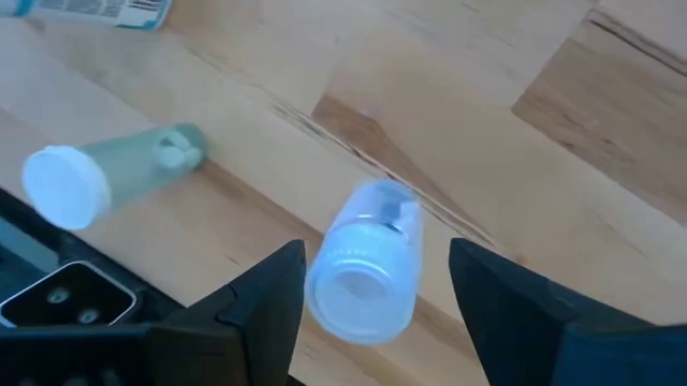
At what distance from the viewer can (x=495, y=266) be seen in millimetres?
84

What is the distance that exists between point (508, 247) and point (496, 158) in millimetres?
39

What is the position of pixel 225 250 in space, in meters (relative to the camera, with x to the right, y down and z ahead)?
(-0.064, 0.029, 0.179)

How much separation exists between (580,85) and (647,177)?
0.142ft

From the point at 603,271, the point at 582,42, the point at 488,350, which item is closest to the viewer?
the point at 488,350

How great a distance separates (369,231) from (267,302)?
36mm

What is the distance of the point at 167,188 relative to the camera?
172 millimetres

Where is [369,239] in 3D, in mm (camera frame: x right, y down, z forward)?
(5, 12, 92)

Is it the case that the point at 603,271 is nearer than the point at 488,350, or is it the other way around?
the point at 488,350

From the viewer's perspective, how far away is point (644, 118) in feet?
0.39

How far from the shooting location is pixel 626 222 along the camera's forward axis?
132mm

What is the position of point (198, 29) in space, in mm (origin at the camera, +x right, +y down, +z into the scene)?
(-62, -67, 141)

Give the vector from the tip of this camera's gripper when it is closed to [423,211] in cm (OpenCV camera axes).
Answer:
(2.0, -1.1, 3.9)

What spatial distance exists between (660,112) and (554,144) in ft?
0.11

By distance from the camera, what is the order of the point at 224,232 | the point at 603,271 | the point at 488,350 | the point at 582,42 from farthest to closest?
the point at 224,232 > the point at 603,271 > the point at 582,42 > the point at 488,350

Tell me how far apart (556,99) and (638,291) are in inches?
3.47

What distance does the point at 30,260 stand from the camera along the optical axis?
0.19 metres

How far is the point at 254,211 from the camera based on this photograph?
0.546 ft

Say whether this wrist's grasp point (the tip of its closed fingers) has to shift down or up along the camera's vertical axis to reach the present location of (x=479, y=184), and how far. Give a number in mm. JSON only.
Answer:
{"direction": "up", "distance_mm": 22}

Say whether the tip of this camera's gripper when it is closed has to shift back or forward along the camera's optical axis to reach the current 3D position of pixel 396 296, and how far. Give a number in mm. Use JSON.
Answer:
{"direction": "back", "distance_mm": 22}

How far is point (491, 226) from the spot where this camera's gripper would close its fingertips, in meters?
0.06

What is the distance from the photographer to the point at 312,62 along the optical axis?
0.14 metres

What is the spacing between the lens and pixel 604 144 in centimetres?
12.4

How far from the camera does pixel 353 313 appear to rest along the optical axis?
0.09m

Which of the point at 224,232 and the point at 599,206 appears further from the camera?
the point at 224,232
